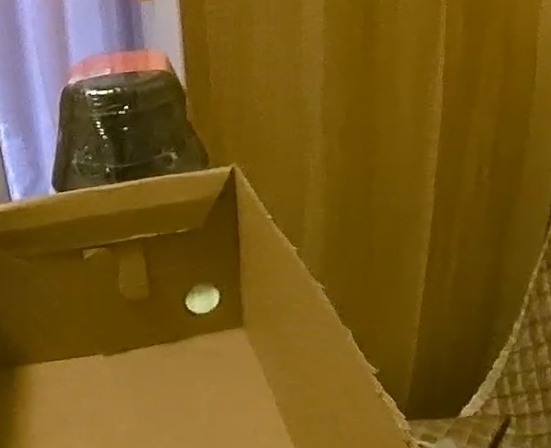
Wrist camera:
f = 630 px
Camera distance of point (129, 416)? Give it in centimeters. Answer: 39.8
Where along the depth axis is point (473, 160), counting from the camera? Give it in centimeters. Answer: 80.9
Which is further into the scene, point (24, 148) or point (542, 59)? Answer: point (24, 148)
How far is point (202, 395) from where the picture was taken? Give it in centimeters. Answer: 41.5
what is distance between point (542, 59) and point (473, 160)
Give it in centimeters. Answer: 16.6
Compared with point (108, 177), is point (41, 438) closer to the camera? Answer: Yes.
